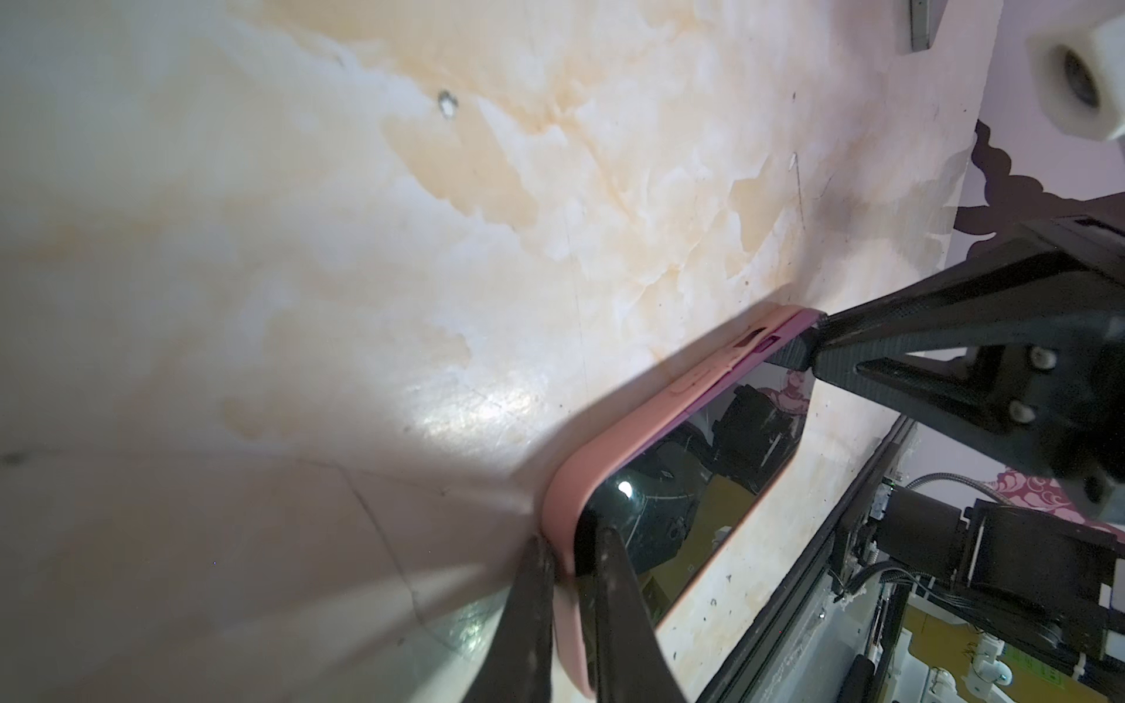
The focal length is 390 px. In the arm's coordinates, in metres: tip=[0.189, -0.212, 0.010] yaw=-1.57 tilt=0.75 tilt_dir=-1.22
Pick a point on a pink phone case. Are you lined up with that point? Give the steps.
Pink phone case: at (608, 444)
Spot straight below the gripper: (566, 562)
Gap right in the image ≈ 0.016 m
Gap up in the image ≈ 0.022 m
Image right, in the arm's axes = (cos(yaw), sin(yaw)) = (cos(-1.57), sin(-1.57)) = (0.001, -1.000)
Image up, in the arm's axes = (-sin(yaw), cos(yaw)) = (1.000, 0.001)
Move = gap right × image right + gap up × image up = 0.016 × (0.001, -1.000) + 0.022 × (1.000, 0.001) = (0.022, -0.016) m
New position = tip + move = (0.189, -0.212) + (0.022, -0.016) = (0.211, -0.228) m
Length of the move = √(0.022² + (-0.016)²) = 0.027 m
Lined up (within 0.02 m)? 0.027 ≥ 0.02, so no
